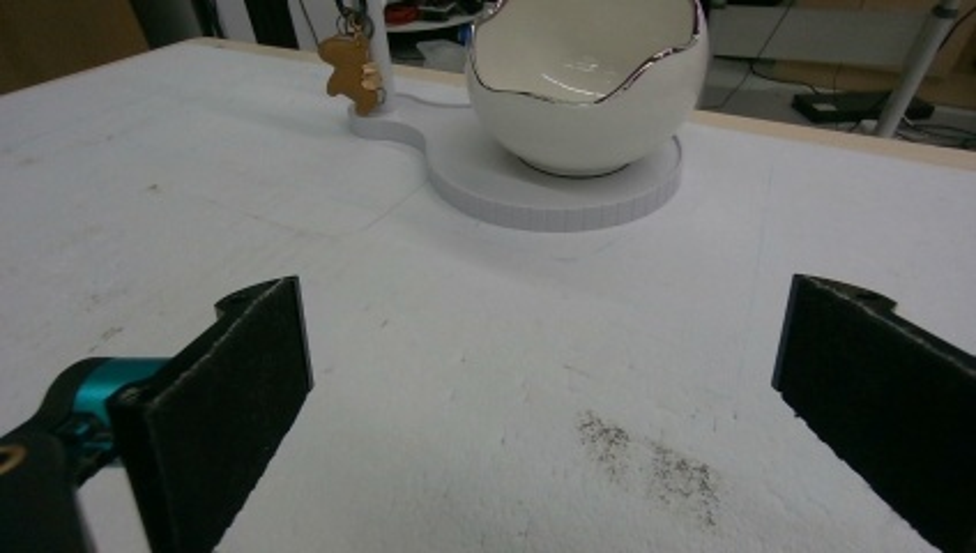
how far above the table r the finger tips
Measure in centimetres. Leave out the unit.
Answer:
8.6
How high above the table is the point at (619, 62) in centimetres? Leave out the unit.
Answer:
6.0
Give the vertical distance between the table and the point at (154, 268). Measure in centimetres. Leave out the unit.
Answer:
0.0
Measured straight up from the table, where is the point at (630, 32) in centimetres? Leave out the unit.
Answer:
8.0
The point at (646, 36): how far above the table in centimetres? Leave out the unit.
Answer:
7.9
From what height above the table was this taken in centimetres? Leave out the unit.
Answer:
16.4
